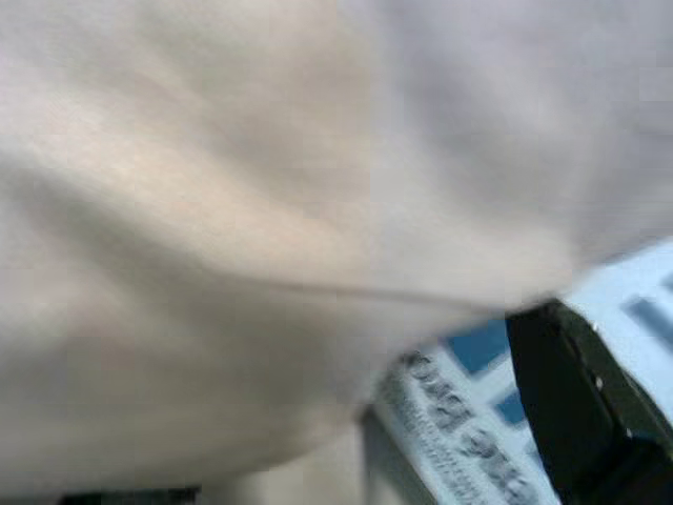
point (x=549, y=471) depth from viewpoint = 78 mm
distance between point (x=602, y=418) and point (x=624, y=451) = 5 mm
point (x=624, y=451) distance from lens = 64 mm
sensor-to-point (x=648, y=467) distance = 70 mm
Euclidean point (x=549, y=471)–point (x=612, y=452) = 16 mm
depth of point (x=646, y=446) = 64 mm
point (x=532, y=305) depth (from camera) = 90 mm
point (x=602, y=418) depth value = 67 mm
